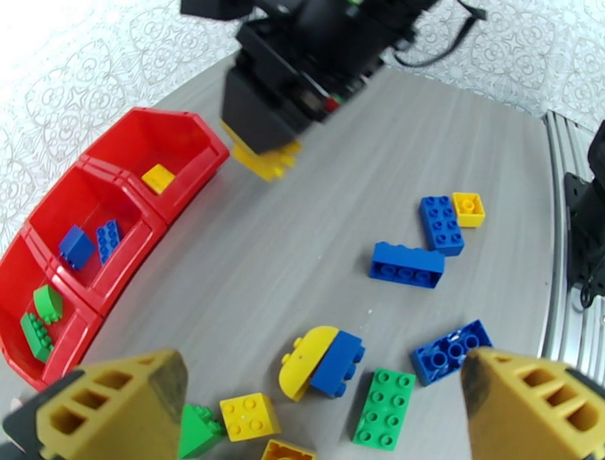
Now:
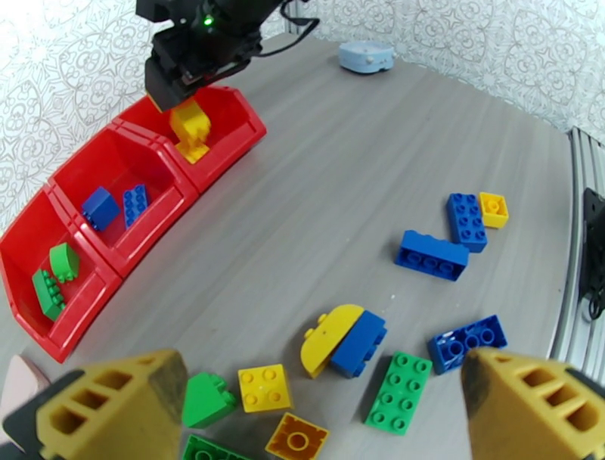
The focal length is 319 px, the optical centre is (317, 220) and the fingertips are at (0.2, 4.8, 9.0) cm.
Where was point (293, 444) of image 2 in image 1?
out of view
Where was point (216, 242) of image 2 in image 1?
[189, 272]
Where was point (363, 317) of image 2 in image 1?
[338, 338]
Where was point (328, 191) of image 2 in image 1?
[296, 209]
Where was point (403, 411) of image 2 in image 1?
[389, 427]
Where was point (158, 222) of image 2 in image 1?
[130, 257]
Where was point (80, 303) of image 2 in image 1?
[66, 344]
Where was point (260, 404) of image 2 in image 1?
[244, 433]
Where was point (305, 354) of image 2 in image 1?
[284, 380]
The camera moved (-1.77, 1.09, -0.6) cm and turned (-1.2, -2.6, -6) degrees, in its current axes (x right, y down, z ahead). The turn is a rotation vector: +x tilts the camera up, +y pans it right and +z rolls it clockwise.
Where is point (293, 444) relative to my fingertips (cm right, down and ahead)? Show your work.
Match in image 1: out of view, so can't triangulate
Depth by eye ≈ 16.7 cm
Right of the camera ≈ -1.6 cm
Down from the camera ≈ 14.8 cm
From the fingertips = (right, down, depth) - fingertips = (-1.6, 14.8, 16.7) - (0.2, 4.8, 9.0) = (-1.8, 10.0, 7.7) cm
Would the fingertips close on that exact spot? no
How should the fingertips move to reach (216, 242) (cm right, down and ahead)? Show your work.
Match in image 1: (189, 272)
Lens distortion: too large to triangulate
Depth by eye ≈ 31.1 cm
Right of the camera ≈ -10.2 cm
Down from the camera ≈ 2.2 cm
From the fingertips = (right, down, depth) - fingertips = (-10.2, 2.2, 31.1) - (0.2, 4.8, 9.0) = (-10.4, -2.6, 22.1) cm
Would the fingertips close on that exact spot? no
